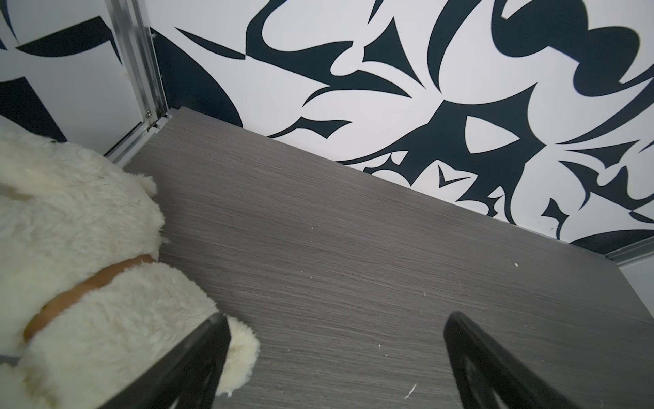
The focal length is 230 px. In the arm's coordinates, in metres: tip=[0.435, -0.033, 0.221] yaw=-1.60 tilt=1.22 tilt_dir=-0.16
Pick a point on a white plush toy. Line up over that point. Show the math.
White plush toy: pixel (82, 217)
Where the gripper would land: (267, 379)
Offset right in the picture ≈ -0.174 m
Offset up in the picture ≈ 0.084 m
Picture right, in the arm's axes = (cos(yaw), sin(yaw)) = (cos(-1.60), sin(-1.60)) = (-0.029, -1.000)
Picture up, in the arm's axes = (-sin(yaw), cos(yaw)) = (1.000, -0.029)
Move = offset right × picture right + offset up × picture up = -0.174 × (-0.029, -1.000) + 0.084 × (1.000, -0.029) = (0.089, 0.172) m
Goal = tip + move = (0.435, -0.033) + (0.089, 0.172) = (0.524, 0.139) m
Distance to move = √(0.089² + 0.172²) = 0.194 m
Lined up before the move (within 0.02 m)? 0.194 ≥ 0.02, so no
